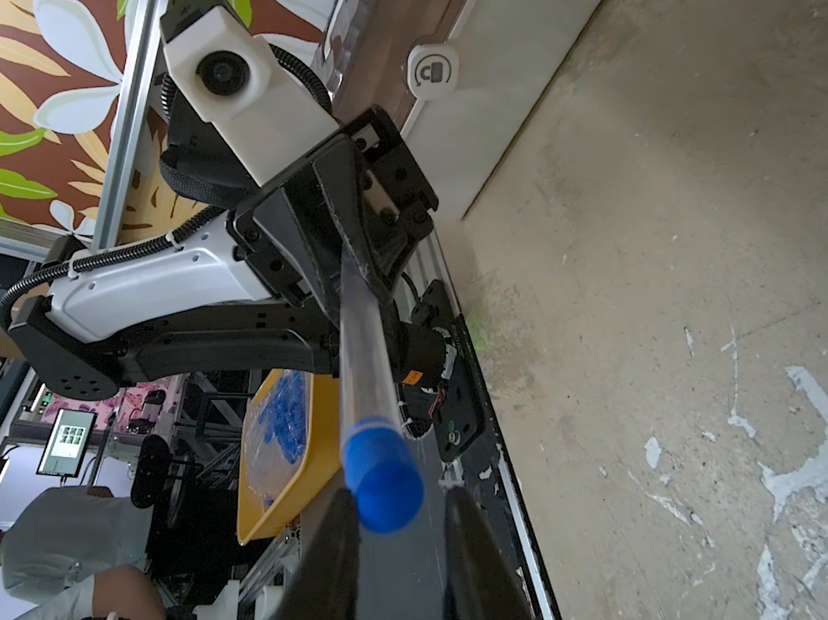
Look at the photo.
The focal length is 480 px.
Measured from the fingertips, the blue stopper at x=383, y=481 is 0.7 cm away.
